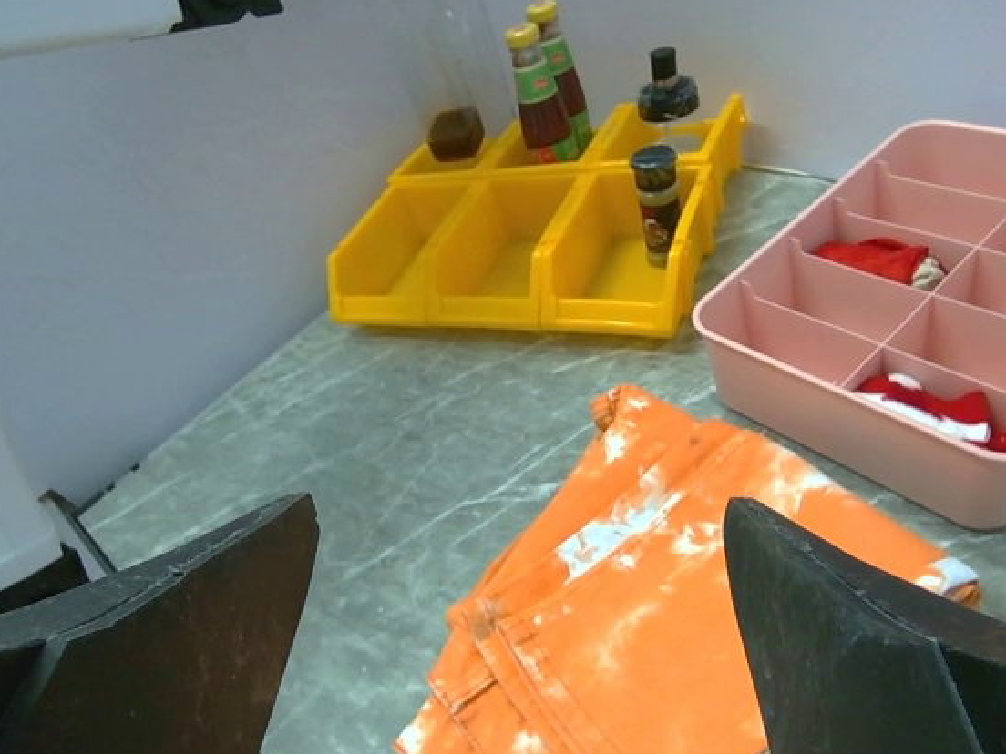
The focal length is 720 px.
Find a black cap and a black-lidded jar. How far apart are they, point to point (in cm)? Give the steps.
Black cap: at (662, 57), depth ≈ 67.0 cm
Black-lidded jar: at (655, 164), depth ≈ 61.6 cm
Difference across the image ≈ 12.3 cm
Depth difference = 67.0 − 61.6 = 5.4 cm
Distance = √(difference across the image² + depth difference²) = √(12.3² + 5.4²) = 13.4 cm
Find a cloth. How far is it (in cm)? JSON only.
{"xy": [589, 720], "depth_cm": 38.8}
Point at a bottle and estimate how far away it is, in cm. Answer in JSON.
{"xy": [549, 137], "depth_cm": 73.2}
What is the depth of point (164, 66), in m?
0.65
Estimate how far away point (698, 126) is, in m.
0.71
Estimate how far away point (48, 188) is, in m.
0.62
